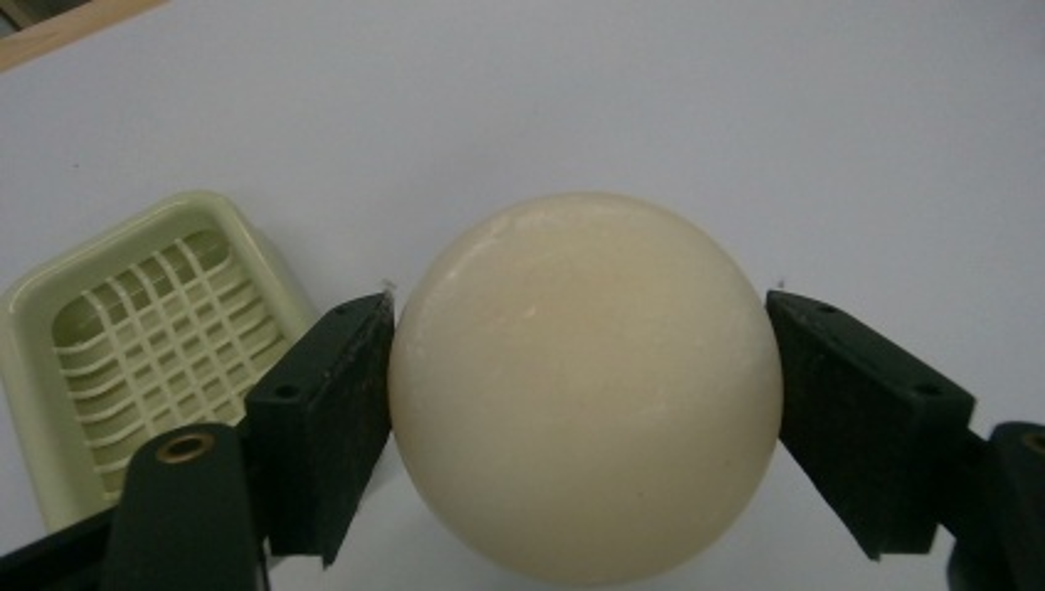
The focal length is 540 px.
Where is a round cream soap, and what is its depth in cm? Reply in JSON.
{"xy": [585, 370], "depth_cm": 7.9}
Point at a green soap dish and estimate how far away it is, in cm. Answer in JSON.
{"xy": [154, 321], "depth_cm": 18.9}
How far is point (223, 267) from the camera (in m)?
0.197
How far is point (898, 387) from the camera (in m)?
0.067
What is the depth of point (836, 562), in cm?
16.0
